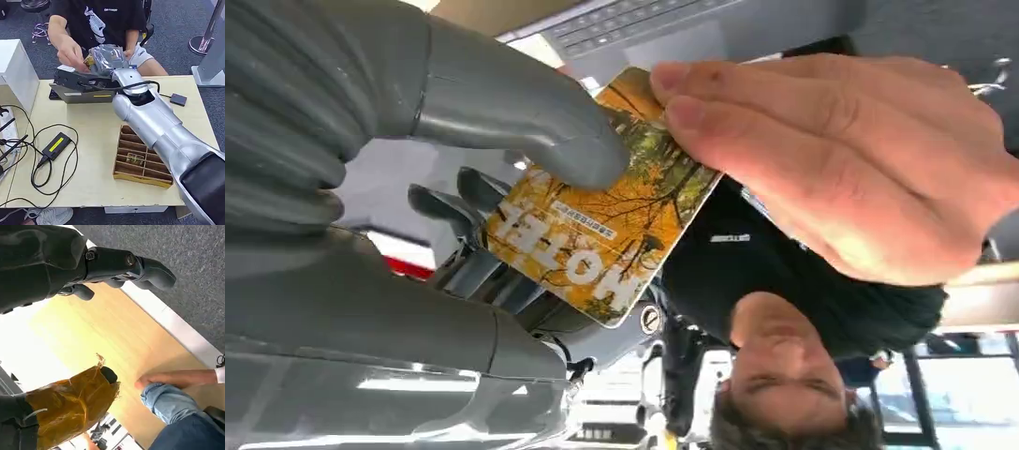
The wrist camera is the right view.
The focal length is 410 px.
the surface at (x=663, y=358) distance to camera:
6.1 feet
